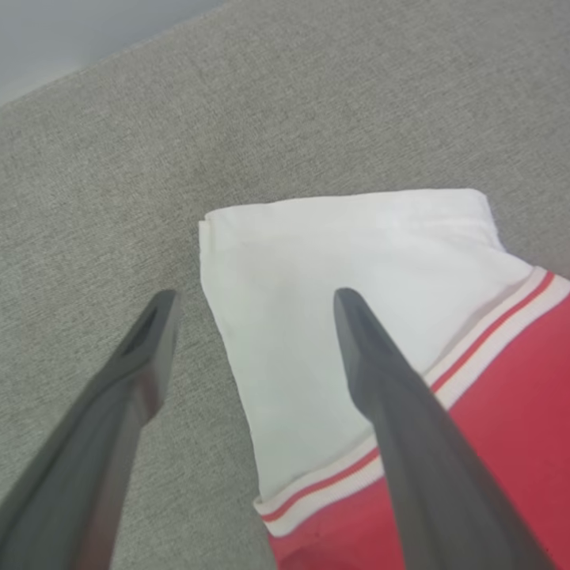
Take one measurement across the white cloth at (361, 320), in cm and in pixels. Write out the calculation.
True size ~ 14.5 cm
Edges: (228, 358), (528, 275)
Apparent size = sqrt((528 - 228)**2 + (358 - 275)**2) = 311 px
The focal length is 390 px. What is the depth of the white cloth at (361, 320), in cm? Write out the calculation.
Depth = focal length * true size / apparent size = 390 * 14.5 / 311 = 18.2 cm
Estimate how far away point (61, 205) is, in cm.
18.4
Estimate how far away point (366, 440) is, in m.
0.17
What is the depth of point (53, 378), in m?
0.17
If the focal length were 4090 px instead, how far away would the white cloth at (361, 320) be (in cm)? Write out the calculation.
Depth = focal length * true size / apparent size = 4090 * 14.5 / 311 = 190.7 cm
